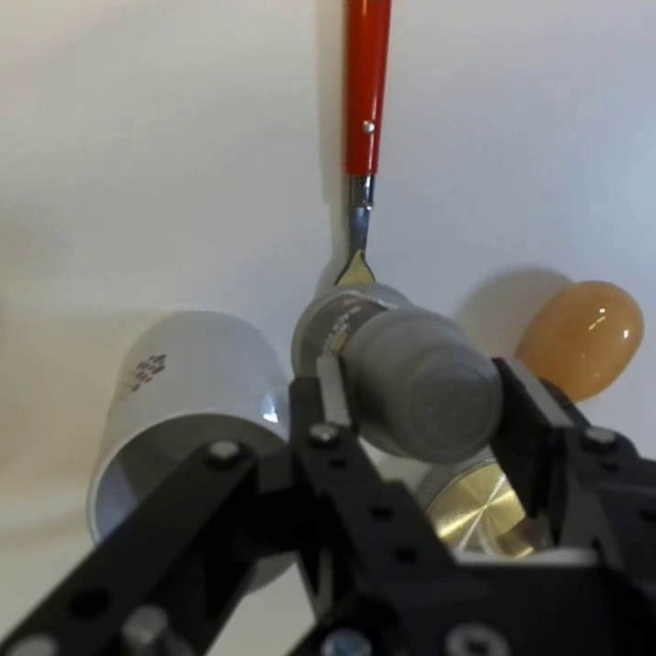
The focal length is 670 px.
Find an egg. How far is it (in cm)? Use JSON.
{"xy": [587, 329], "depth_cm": 29.7}
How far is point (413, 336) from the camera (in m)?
0.161
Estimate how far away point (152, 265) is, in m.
0.299
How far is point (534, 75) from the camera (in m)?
0.289
